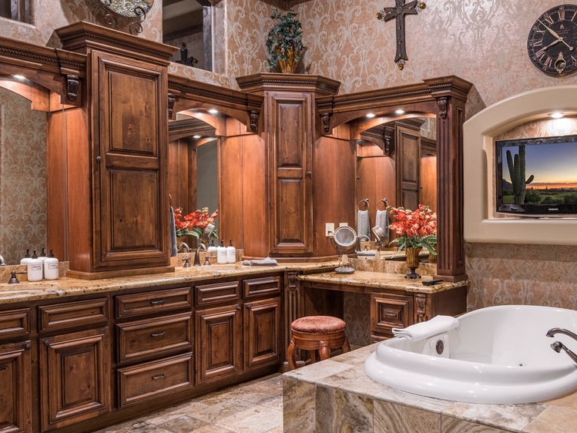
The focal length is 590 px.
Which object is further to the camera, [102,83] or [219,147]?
[219,147]

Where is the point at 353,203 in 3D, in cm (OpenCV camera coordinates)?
(56, -11, 495)

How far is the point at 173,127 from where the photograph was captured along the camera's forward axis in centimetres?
467

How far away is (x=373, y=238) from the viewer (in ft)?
15.7

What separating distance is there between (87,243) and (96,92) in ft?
2.96

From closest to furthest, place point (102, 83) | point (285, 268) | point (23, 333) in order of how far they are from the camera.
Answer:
point (23, 333), point (102, 83), point (285, 268)

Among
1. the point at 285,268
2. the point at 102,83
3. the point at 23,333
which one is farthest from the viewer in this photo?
the point at 285,268

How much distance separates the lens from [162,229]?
4015 mm

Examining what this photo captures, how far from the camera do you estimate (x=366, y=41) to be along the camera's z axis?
4.84m

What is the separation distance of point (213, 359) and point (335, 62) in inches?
105

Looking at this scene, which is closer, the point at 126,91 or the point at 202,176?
the point at 126,91

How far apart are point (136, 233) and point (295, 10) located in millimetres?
2674

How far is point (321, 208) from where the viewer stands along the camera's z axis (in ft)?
15.8

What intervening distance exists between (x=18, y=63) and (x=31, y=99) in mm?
343

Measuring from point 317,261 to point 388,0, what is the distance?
2.15 metres

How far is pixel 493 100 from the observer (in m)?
4.04

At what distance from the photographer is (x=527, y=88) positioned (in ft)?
12.7

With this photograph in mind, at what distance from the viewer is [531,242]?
3731 millimetres

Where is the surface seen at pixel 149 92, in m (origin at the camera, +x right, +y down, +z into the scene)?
(-0.88, -0.79, 3.97)

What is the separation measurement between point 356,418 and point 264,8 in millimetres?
3984

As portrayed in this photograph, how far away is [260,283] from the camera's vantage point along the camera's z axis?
4309 millimetres

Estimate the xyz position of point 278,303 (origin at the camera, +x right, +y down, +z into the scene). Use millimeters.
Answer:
(-67, 662, 4434)
